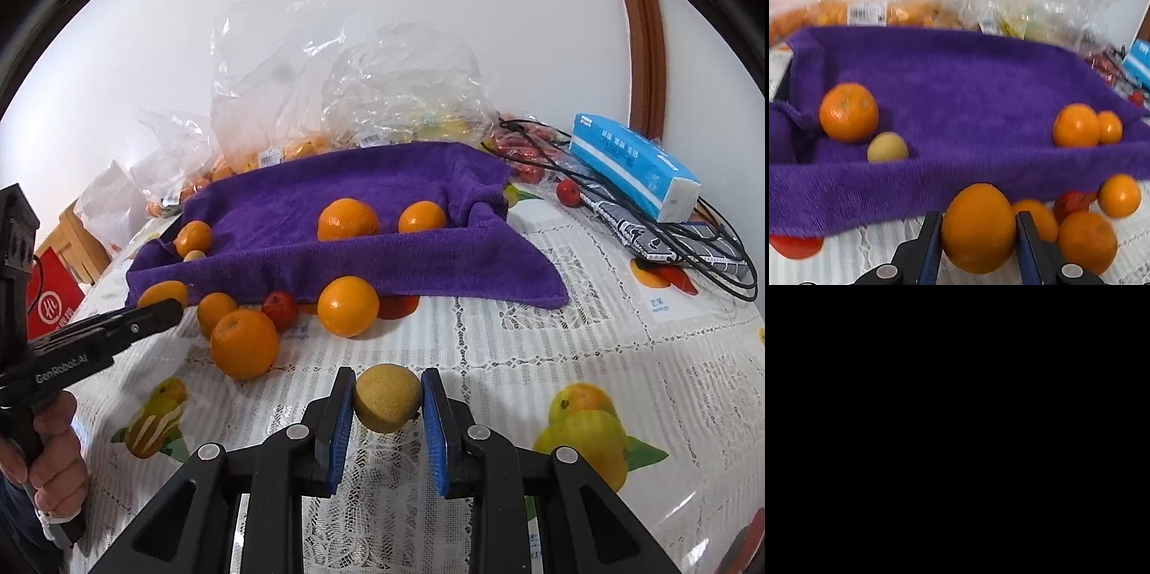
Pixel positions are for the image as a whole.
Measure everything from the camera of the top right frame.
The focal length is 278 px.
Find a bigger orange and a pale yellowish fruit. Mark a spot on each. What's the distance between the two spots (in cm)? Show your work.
Bigger orange: at (848, 112), depth ≈ 16.2 cm
Pale yellowish fruit: at (888, 147), depth ≈ 15.8 cm
Difference in the image plane ≈ 3.7 cm
Depth difference = 16.2 − 15.8 = 0.4 cm
Straight-line distance = √(difference in the image plane² + depth difference²) = √(3.7² + 0.4²) = 3.7 cm
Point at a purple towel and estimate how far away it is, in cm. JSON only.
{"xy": [956, 124], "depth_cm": 22.3}
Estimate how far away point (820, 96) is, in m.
0.19
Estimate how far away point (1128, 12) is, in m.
0.56
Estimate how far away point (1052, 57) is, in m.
0.35
